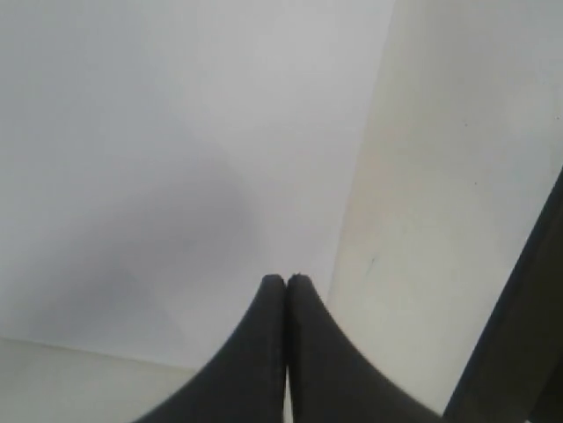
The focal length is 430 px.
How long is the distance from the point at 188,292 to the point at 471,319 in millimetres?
167

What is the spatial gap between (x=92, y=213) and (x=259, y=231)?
53mm

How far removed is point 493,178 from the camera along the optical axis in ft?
0.825

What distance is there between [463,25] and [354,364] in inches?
8.70

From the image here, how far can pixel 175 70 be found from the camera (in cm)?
12.8

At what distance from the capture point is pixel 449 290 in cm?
21.4

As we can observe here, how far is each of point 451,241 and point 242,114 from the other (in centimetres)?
13.4

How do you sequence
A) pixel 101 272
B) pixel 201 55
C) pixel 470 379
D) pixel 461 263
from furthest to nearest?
pixel 470 379
pixel 461 263
pixel 201 55
pixel 101 272

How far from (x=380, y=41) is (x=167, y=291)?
0.139 m

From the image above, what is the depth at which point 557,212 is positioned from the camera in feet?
1.091

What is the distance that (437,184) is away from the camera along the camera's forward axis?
0.213 meters

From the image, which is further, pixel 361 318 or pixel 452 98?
pixel 452 98

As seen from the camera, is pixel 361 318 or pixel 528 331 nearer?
pixel 361 318

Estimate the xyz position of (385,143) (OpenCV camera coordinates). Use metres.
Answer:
(0.046, -0.021, 0.189)

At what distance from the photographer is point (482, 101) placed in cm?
24.8

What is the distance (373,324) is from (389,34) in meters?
0.126

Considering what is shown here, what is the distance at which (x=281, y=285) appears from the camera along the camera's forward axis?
4.25 inches

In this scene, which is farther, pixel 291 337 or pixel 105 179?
pixel 105 179

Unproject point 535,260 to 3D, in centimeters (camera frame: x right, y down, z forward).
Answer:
(21.4, 5.7, 36.6)

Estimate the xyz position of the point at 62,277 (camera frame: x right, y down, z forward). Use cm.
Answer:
(-5.2, 2.0, 10.5)

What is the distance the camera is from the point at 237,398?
6.4 cm

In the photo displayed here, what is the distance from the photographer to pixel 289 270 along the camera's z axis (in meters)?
0.150

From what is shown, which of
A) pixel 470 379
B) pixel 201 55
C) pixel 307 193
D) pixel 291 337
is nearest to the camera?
pixel 291 337
